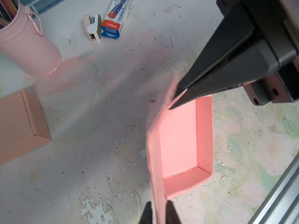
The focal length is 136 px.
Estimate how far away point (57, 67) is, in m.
0.343
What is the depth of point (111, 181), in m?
0.292
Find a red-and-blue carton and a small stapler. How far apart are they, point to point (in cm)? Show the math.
Red-and-blue carton: at (114, 23), depth ≈ 36.5 cm
Small stapler: at (93, 27), depth ≈ 34.5 cm
Gap in the image plane ≈ 5.3 cm
Depth gap = 36.5 - 34.5 = 2.0 cm
Straight-line distance = √(gap in the image plane² + depth gap²) = √(5.3² + 2.0²) = 5.7 cm
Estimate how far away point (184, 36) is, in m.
0.385
